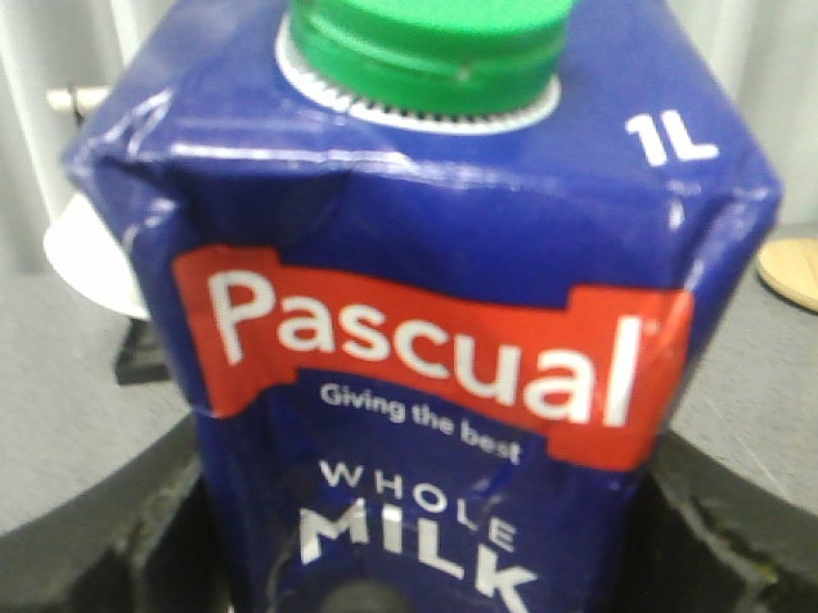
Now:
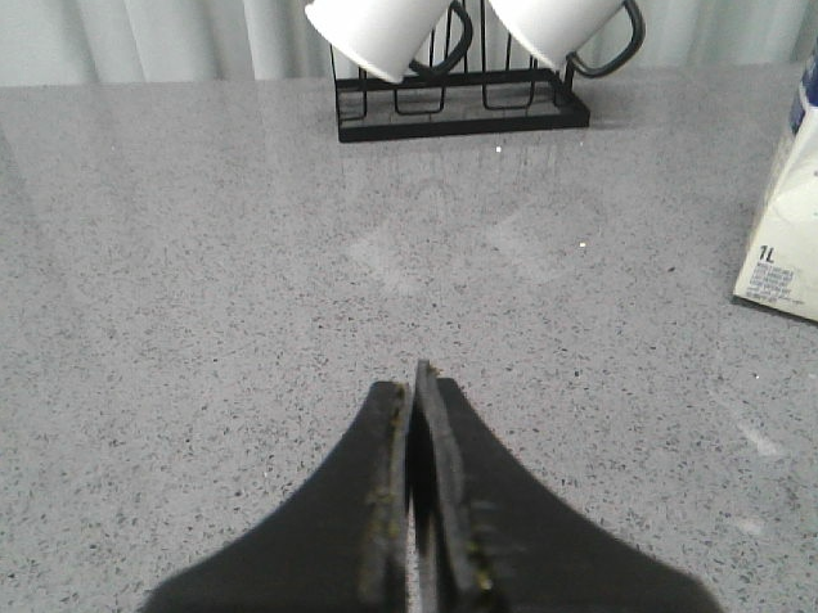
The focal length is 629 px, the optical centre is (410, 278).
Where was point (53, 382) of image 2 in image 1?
out of view
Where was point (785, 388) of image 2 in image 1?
out of view
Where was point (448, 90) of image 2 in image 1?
hidden
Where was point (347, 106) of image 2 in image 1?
hidden
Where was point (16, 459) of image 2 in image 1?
out of view
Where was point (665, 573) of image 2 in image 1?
on the gripper
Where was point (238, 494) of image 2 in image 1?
out of view
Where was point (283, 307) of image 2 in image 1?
out of view
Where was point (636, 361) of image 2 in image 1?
out of view
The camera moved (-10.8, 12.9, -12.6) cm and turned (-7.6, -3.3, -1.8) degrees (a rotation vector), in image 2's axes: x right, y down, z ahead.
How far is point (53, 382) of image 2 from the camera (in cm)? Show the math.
Match in image 1: out of view, so can't triangulate
Estimated depth ≈ 31.9 cm
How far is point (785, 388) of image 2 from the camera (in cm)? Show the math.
Match in image 1: out of view, so can't triangulate
Estimated depth ≈ 30.5 cm
